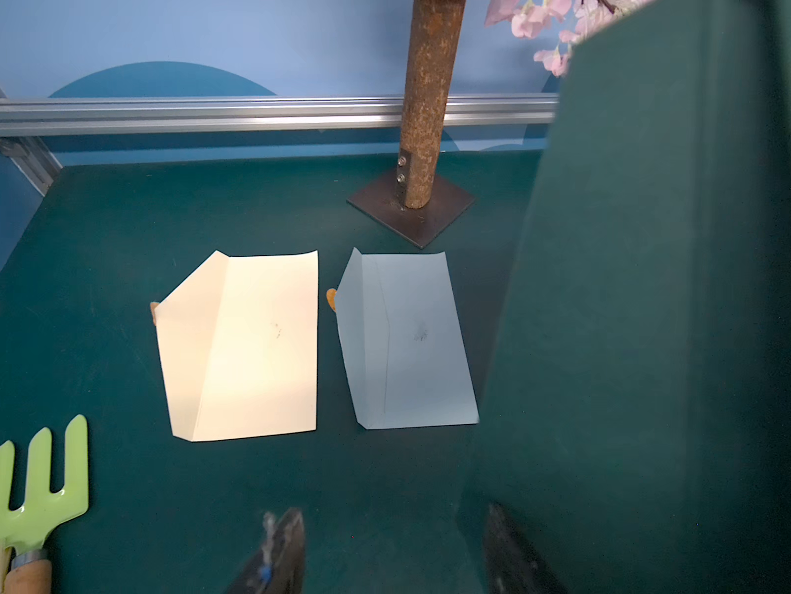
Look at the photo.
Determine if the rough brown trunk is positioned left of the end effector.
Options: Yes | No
No
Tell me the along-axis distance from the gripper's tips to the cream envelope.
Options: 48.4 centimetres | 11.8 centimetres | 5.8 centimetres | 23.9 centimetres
23.9 centimetres
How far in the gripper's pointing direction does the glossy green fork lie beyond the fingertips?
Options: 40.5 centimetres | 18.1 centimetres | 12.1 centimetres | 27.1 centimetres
12.1 centimetres
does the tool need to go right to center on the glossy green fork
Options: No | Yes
No
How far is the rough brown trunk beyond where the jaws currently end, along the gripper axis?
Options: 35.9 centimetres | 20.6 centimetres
35.9 centimetres
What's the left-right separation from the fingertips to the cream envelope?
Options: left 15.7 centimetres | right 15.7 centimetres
left 15.7 centimetres
